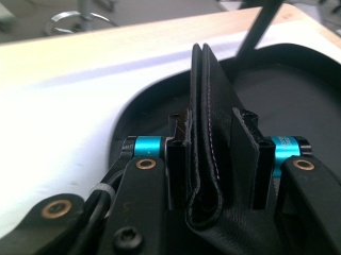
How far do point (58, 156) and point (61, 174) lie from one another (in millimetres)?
13

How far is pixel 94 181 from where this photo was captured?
0.15 m

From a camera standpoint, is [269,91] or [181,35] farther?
[181,35]

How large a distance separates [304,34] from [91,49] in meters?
0.33

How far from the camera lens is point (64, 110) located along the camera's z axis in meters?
0.17

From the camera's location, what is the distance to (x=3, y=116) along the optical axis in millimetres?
162

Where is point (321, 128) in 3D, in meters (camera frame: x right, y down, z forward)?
(0.155, 0.002, 0.224)

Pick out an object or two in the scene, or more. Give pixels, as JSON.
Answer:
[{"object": "folded leather", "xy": [210, 132]}]

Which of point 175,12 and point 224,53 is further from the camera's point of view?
point 175,12

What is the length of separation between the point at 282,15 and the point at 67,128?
0.46 meters

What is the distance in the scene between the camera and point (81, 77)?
197mm

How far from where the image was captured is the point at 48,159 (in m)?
0.15

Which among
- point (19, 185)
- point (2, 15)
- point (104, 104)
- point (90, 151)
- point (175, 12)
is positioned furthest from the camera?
point (175, 12)

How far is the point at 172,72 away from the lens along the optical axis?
227mm

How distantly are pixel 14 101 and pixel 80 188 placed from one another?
0.269 ft

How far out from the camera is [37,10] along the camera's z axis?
1.29 meters

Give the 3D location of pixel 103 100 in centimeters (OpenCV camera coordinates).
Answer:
(-5.2, -2.1, 18.7)

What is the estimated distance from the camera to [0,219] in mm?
126
